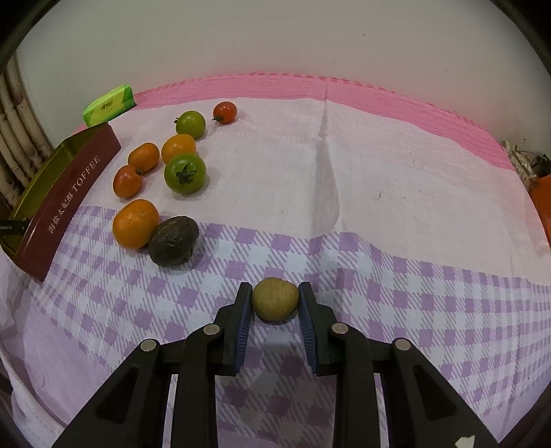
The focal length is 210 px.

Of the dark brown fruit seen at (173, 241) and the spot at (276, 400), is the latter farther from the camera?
No.
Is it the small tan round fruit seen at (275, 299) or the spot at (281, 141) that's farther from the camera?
The spot at (281, 141).
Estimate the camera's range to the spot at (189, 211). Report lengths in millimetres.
164 mm.
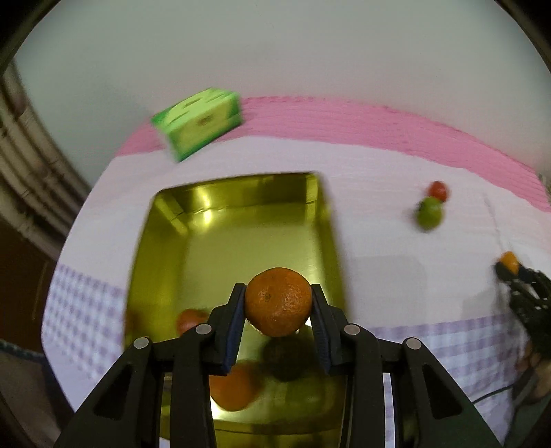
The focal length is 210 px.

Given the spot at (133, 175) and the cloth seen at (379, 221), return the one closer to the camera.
The cloth seen at (379, 221).
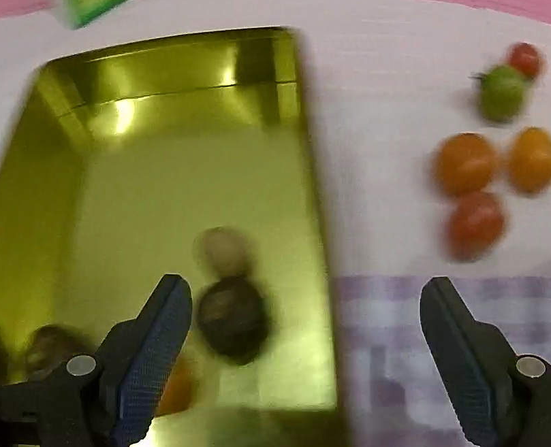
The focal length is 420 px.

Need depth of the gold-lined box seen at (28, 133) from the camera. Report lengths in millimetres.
220 mm.
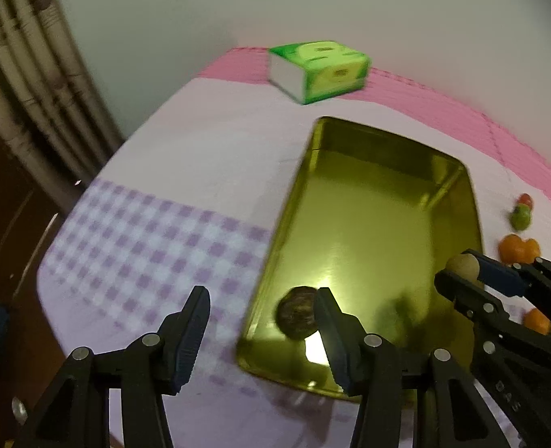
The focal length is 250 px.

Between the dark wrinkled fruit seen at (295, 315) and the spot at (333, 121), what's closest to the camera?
The dark wrinkled fruit seen at (295, 315).
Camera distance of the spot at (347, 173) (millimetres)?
253 mm.
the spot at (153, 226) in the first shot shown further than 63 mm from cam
Yes.
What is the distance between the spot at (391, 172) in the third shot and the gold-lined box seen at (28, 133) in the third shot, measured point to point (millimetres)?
220 mm.
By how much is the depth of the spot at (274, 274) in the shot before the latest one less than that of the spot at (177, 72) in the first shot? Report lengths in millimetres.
161 mm.
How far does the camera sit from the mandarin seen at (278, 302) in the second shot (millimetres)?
98 mm.
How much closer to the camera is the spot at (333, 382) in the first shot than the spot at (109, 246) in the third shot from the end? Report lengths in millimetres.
130 mm.
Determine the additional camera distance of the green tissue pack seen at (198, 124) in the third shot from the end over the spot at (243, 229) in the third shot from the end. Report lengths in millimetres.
53 mm.
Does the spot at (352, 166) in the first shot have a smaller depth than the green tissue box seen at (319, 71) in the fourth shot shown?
Yes.
